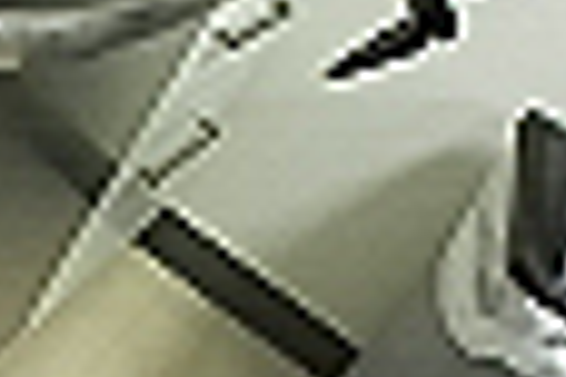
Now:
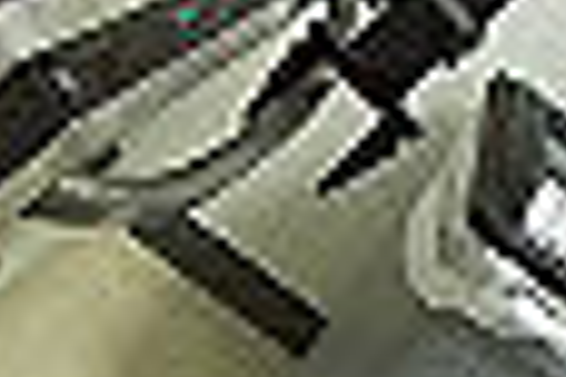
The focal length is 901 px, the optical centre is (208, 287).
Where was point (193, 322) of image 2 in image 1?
[224, 351]
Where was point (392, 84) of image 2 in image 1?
moved
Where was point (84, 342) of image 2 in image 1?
[118, 374]
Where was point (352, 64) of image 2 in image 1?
moved
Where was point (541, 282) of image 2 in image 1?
out of view
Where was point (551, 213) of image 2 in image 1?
out of view
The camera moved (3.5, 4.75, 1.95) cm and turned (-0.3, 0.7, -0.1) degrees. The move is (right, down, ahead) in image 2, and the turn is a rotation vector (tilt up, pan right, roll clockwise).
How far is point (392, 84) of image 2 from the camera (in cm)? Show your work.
Match in image 1: it moved, so can't triangulate
Depth by eye ≈ 68.0 cm
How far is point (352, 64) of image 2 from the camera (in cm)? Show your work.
Match in image 1: it moved, so can't triangulate
Depth by eye ≈ 67.6 cm
